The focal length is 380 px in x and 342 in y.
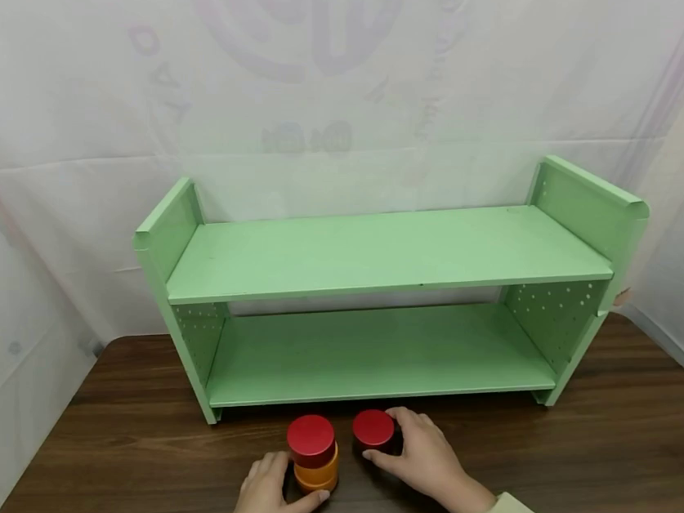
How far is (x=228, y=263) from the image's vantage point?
0.461 m

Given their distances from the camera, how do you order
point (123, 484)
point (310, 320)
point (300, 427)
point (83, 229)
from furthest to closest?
point (310, 320) > point (83, 229) > point (123, 484) > point (300, 427)

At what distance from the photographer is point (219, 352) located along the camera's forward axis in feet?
1.971

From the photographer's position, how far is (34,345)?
52.7 centimetres

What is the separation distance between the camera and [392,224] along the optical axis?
546 mm

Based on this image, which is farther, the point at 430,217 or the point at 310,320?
the point at 310,320

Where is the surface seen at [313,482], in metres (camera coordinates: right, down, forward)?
(-0.034, 0.291, 0.435)

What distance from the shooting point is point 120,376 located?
64.7cm

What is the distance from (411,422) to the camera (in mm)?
464

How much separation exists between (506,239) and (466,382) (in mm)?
226

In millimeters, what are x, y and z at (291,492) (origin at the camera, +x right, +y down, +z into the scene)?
(-63, 326, 464)

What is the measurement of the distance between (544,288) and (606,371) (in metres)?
0.211

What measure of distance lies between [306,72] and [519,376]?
0.519 metres

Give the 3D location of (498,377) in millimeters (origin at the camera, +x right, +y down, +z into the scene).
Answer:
(219, 189, 548)

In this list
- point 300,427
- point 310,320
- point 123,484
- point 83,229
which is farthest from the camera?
point 310,320

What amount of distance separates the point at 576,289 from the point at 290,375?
1.330 ft

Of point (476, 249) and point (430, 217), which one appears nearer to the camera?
point (476, 249)

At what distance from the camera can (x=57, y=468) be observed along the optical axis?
1.607 ft

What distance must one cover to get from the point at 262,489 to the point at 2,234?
49.6 cm

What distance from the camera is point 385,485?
0.477 meters

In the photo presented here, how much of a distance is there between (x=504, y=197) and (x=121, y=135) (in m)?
0.538

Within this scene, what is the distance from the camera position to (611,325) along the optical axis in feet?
2.435
